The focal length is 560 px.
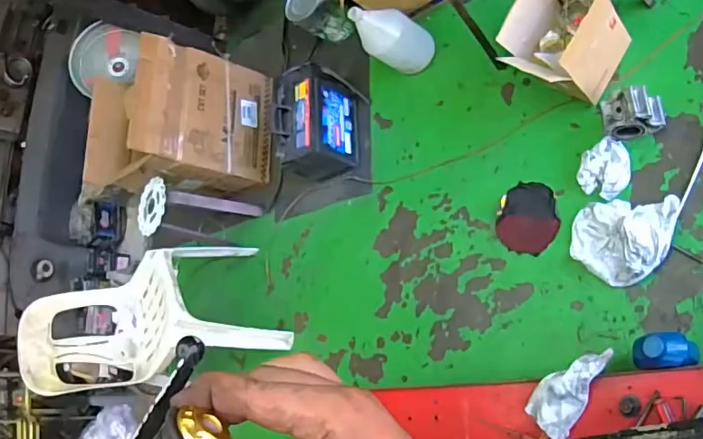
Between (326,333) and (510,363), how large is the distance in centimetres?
63.0

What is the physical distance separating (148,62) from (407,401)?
132.2 centimetres

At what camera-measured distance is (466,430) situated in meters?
1.117

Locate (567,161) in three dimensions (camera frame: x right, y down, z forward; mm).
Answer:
(494, -147, 1220)

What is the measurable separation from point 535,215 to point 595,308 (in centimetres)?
26.6

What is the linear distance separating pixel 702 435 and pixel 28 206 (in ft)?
7.941

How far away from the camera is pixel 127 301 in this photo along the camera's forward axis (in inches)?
69.69

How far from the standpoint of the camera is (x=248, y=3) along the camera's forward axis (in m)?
2.295

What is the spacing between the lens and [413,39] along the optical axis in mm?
1492

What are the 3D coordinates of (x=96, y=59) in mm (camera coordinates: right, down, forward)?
(-1103, -751, 2224)

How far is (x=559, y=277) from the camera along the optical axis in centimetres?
118.8

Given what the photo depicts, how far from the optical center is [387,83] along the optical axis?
1700 millimetres

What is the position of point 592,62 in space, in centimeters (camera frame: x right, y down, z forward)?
(52.3, -36.5, 111.8)

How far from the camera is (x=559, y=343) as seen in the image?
115.6 centimetres

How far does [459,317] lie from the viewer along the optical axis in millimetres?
1357

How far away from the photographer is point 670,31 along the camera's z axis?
42.00 inches
